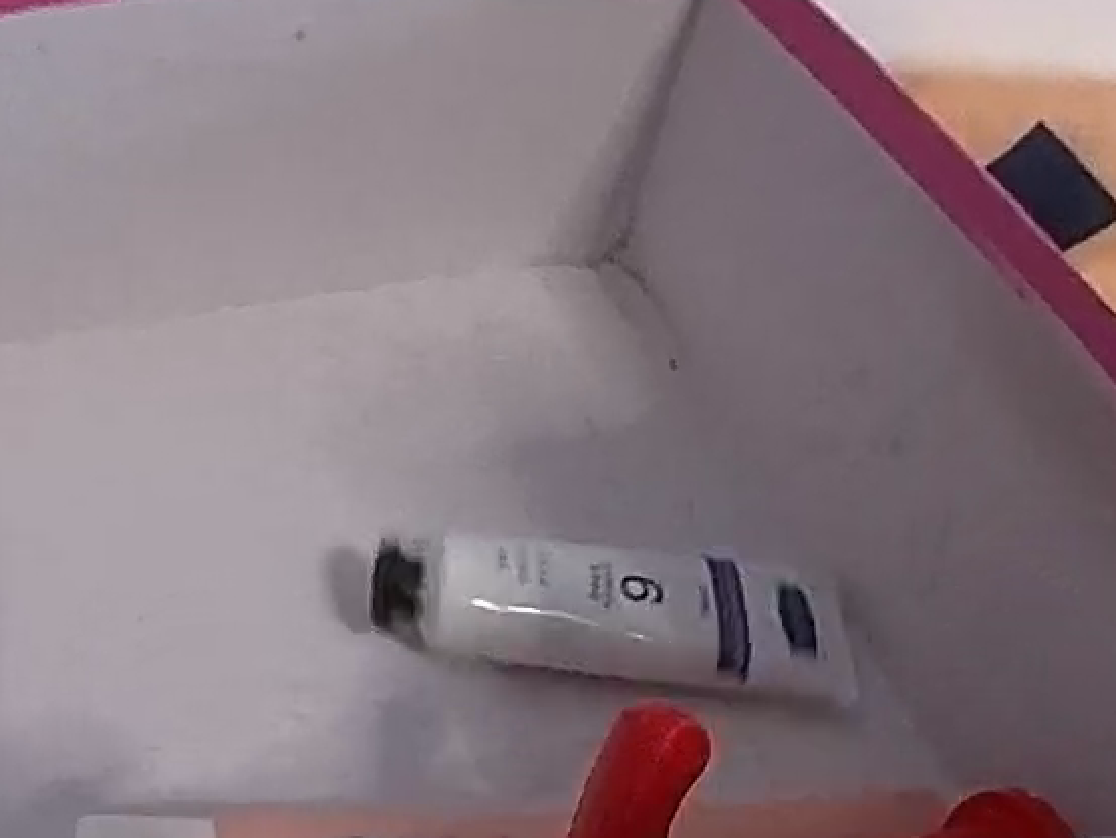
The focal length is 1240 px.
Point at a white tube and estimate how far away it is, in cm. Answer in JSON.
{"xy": [706, 623], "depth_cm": 25.3}
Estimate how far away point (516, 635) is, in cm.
24.5
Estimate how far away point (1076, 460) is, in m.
0.22
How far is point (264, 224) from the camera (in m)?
0.28
